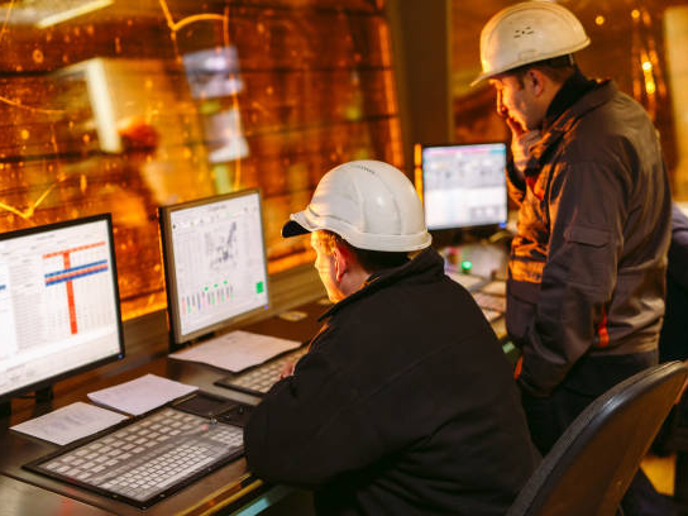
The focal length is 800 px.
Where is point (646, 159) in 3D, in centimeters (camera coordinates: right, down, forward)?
(82, -27, 218)

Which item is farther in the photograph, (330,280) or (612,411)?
(330,280)

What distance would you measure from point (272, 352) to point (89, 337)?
566 mm

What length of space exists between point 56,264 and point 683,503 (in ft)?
6.71

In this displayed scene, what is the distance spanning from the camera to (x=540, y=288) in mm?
2186

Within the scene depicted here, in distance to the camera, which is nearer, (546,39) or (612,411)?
(612,411)

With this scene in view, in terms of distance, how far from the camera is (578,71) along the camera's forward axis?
228 centimetres

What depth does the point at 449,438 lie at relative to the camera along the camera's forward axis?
1.48 metres

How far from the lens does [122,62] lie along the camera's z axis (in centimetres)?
260

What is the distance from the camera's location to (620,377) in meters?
2.28

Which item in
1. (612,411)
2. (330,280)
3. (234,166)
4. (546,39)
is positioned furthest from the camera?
(234,166)

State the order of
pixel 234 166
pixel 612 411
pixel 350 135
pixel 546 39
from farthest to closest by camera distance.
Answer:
pixel 350 135
pixel 234 166
pixel 546 39
pixel 612 411

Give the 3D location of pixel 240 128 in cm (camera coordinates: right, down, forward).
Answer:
(-40, -50, 308)

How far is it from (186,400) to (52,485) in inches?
18.5

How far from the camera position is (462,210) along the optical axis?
362 cm

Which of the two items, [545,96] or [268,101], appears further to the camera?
[268,101]

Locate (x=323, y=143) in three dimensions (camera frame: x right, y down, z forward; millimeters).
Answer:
(-92, -505, 3539)

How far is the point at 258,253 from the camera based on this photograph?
8.57ft

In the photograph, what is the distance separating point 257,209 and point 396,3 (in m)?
1.83

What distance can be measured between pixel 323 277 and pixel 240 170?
1.42m

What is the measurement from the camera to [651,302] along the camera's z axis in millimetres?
2310

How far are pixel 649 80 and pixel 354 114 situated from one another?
57.4 inches

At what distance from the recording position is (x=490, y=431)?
152 centimetres
